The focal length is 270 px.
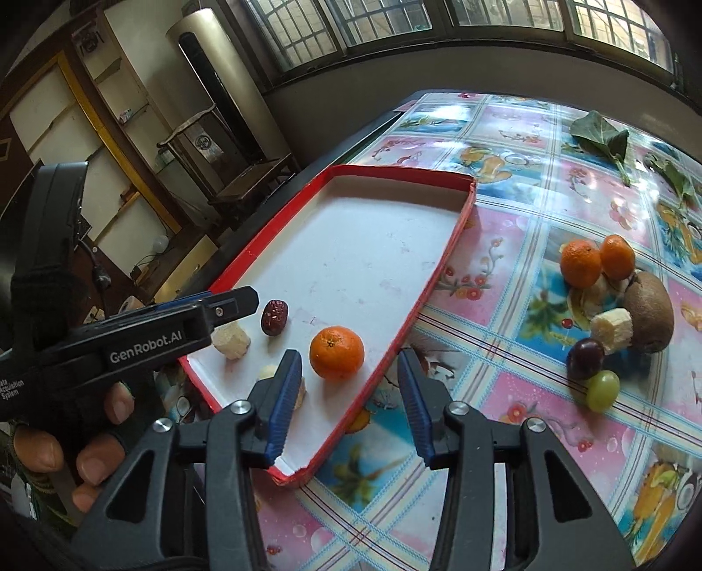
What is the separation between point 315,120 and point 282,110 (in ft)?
0.986

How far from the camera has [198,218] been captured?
172.7 centimetres

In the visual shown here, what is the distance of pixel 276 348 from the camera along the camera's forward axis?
8.58 inches

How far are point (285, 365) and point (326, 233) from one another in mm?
208

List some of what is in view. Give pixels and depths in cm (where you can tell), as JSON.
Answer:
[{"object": "orange mandarin", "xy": [336, 352], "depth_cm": 16.3}, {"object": "dark red jujube", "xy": [274, 316], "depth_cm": 21.9}, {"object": "kiwi", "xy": [649, 305]}, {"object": "dark grape", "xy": [586, 358]}, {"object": "green grape", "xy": [603, 390]}, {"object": "red-rimmed white tray", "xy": [453, 236], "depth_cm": 18.8}]

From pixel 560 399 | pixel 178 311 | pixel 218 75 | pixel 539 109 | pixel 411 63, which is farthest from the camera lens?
pixel 218 75

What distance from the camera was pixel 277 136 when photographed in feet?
5.422

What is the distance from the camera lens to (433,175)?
0.253 m

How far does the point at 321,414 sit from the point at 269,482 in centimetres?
6.6

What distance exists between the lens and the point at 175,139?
112.5 centimetres

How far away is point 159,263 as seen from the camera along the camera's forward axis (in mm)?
1518

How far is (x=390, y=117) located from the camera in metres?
0.464

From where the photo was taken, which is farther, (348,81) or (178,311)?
(348,81)

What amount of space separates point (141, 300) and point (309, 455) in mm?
1731

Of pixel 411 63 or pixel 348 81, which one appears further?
pixel 348 81

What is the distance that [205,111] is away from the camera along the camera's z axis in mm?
1176

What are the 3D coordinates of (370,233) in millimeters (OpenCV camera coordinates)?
(23, -56, 264)

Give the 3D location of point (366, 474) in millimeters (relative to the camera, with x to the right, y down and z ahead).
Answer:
(11, 113, 138)
